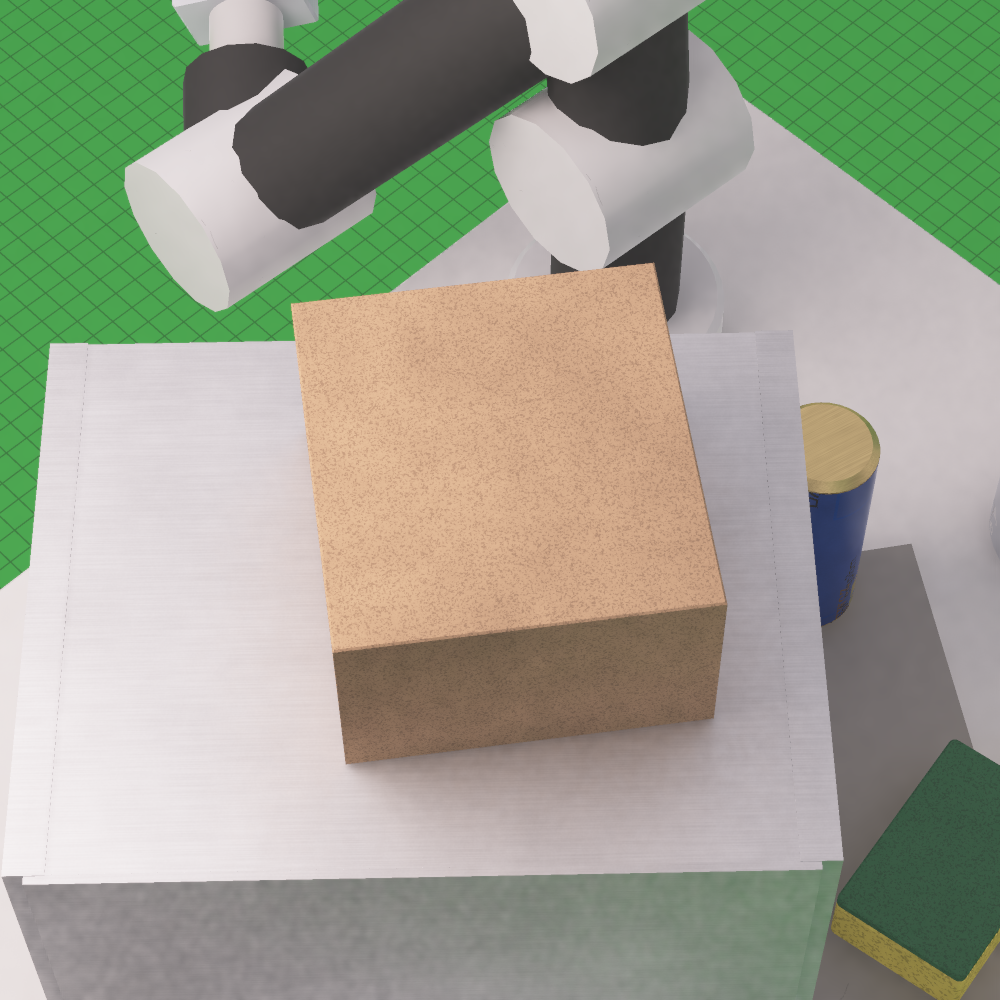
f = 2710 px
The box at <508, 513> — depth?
The box at <508, 513> sits about 103.3cm away.
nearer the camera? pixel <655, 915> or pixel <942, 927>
That's pixel <655, 915>.
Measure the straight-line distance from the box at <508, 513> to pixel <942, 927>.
About 36.4cm, straight-line.
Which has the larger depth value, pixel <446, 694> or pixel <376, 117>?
I'd go with pixel <376, 117>.
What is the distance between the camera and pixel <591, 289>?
109.2cm.
